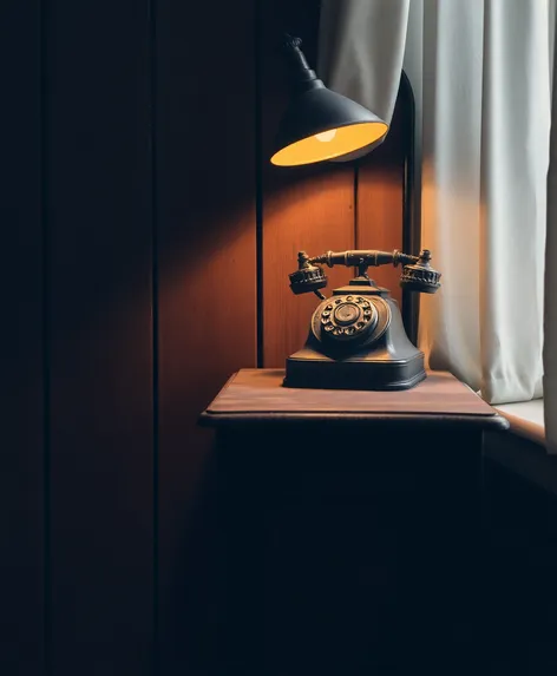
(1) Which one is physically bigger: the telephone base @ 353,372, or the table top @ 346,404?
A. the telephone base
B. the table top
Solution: B. the table top
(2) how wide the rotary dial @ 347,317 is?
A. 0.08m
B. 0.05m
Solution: A. 0.08m
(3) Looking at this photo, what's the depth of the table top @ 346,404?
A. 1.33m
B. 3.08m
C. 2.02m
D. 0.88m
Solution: A. 1.33m
